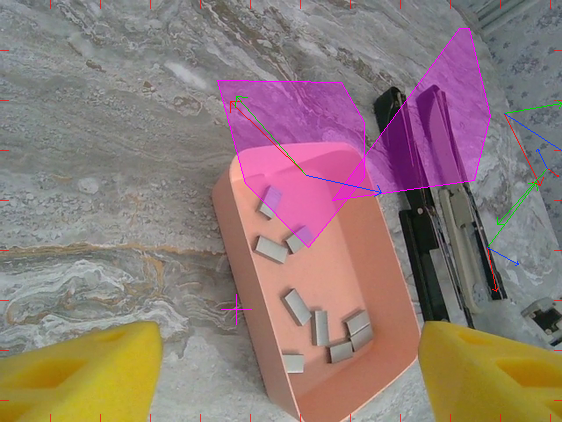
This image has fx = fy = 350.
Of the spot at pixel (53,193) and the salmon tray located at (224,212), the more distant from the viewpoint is the salmon tray located at (224,212).
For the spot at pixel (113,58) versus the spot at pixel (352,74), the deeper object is the spot at pixel (352,74).
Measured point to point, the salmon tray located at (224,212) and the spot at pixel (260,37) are 18.7 centimetres apart.
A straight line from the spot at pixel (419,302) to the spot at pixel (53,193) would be 33.2 centimetres long.
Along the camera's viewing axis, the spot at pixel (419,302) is 35.5 centimetres out.
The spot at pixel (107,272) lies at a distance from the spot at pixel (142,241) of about 2.7 centimetres.
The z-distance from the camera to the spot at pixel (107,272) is 19.7 centimetres.
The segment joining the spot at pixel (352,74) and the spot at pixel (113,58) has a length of 25.5 centimetres.
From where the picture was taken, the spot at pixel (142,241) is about 21.3 centimetres away.
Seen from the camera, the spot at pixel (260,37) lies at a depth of 32.0 centimetres.
